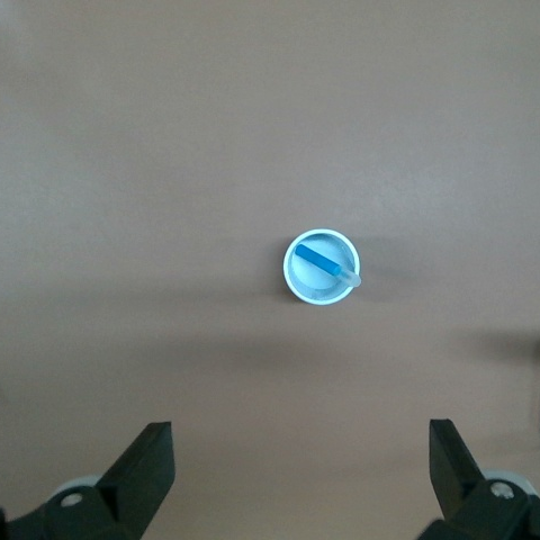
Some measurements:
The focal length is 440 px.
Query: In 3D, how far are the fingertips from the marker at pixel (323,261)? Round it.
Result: 0.42 m
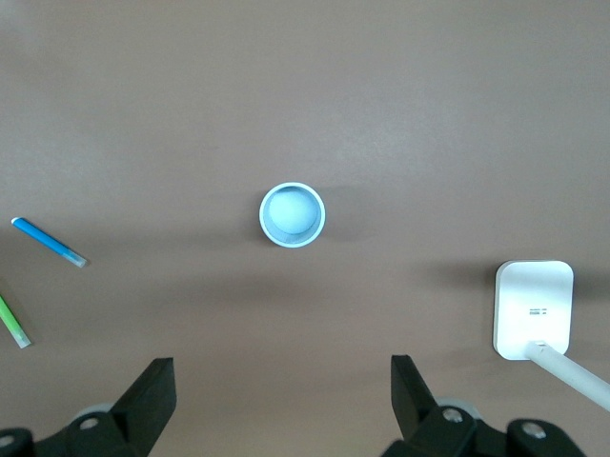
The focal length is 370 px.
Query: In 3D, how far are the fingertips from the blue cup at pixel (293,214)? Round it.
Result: 0.44 m
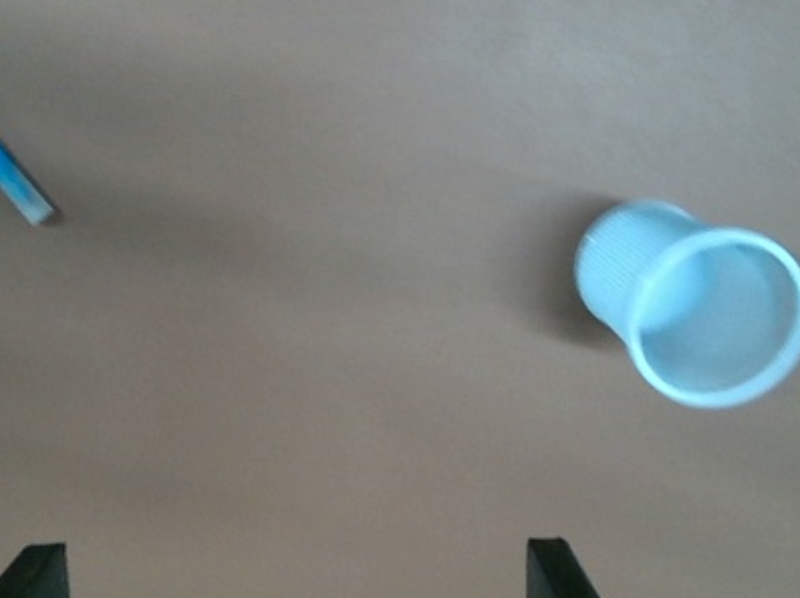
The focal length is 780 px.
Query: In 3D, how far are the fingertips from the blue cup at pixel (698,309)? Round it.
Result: 0.37 m
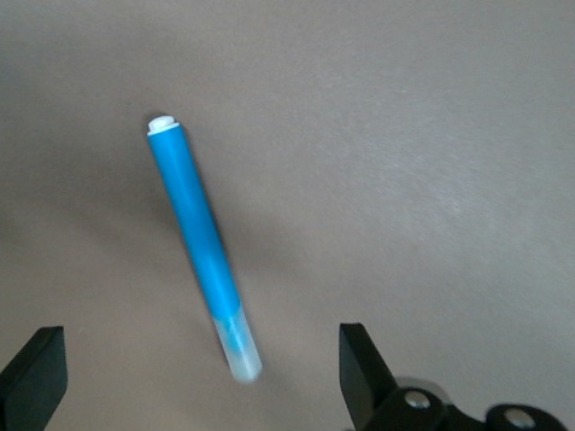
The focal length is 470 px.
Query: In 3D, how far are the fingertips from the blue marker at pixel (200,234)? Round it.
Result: 0.06 m
